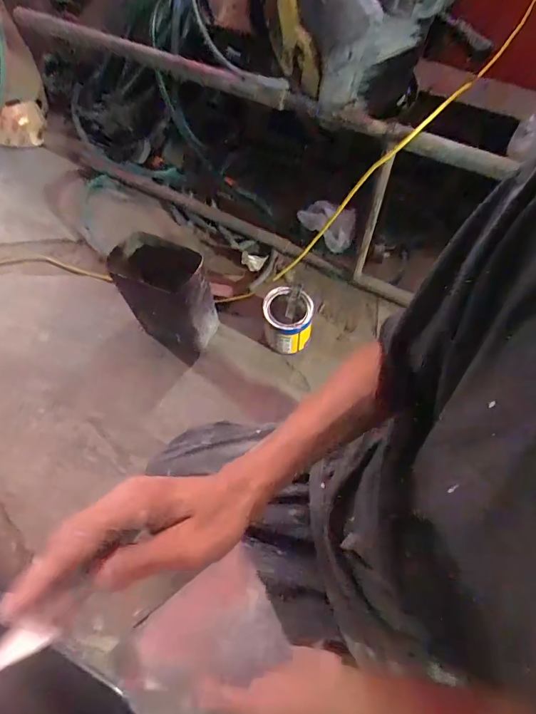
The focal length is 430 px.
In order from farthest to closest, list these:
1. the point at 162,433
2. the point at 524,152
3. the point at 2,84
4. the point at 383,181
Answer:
the point at 2,84 > the point at 162,433 > the point at 383,181 > the point at 524,152

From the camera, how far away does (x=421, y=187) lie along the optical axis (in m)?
0.904

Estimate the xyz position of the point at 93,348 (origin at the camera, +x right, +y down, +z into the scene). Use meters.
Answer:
(-0.433, -0.022, 1.068)

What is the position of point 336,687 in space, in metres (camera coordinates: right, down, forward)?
(0.058, 0.280, 0.364)

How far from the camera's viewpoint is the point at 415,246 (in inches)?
41.55

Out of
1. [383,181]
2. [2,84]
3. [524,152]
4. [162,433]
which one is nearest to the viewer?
[524,152]

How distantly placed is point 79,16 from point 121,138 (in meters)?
0.628

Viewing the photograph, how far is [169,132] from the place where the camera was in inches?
45.22

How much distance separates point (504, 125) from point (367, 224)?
329mm

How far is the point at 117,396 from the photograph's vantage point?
1.026 meters

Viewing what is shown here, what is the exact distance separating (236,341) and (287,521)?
0.548 m

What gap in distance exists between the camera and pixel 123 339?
1.118m

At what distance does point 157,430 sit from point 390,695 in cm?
75.1

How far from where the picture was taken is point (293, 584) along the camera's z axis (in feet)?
1.828

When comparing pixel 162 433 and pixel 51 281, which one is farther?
pixel 51 281

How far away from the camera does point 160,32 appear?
1117mm

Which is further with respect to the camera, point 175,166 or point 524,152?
point 175,166

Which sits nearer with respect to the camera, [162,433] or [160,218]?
[162,433]

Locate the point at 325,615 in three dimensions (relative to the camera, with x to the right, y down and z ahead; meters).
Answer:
(0.071, 0.321, 0.534)

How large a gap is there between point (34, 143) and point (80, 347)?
720 mm

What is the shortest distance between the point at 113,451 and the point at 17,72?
1.081 meters

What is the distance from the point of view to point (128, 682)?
359mm

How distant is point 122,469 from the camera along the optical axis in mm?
983
